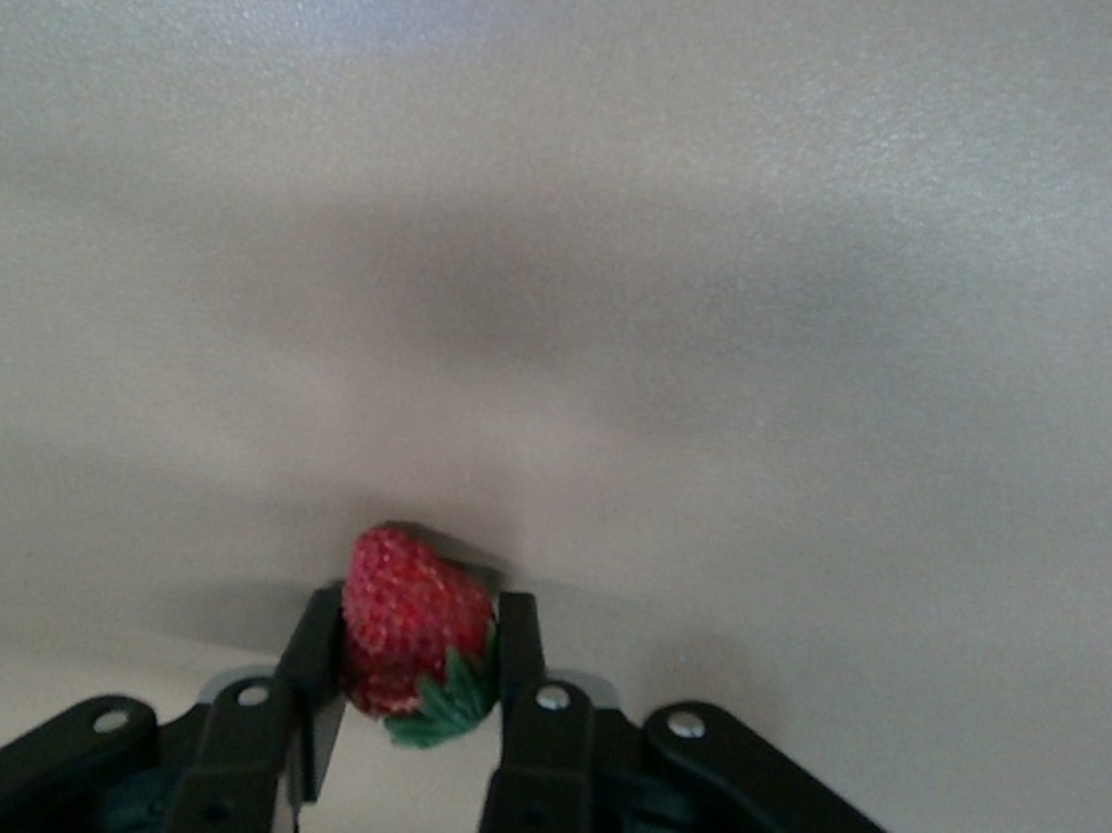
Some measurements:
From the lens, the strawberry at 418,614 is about 13.5 centimetres away.
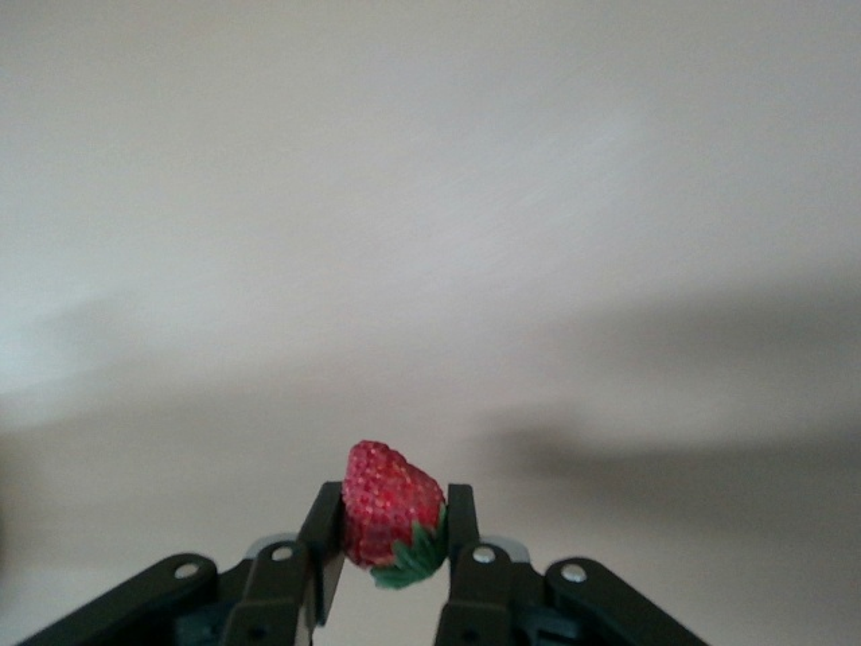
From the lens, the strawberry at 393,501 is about 13.8 centimetres away.
